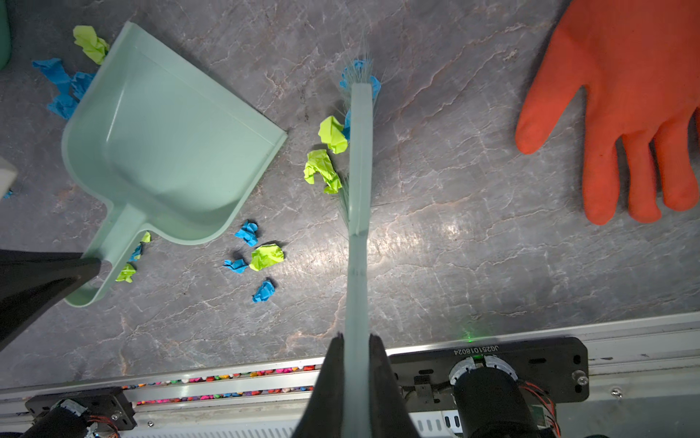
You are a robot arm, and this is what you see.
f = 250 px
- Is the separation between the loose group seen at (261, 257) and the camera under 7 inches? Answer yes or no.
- no
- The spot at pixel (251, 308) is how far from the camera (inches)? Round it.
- It's about 11 inches away.
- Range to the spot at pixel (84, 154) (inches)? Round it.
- It's about 8 inches away.
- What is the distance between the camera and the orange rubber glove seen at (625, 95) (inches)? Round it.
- I'd say 6 inches.
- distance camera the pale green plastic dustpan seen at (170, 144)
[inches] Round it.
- Approximately 9 inches.
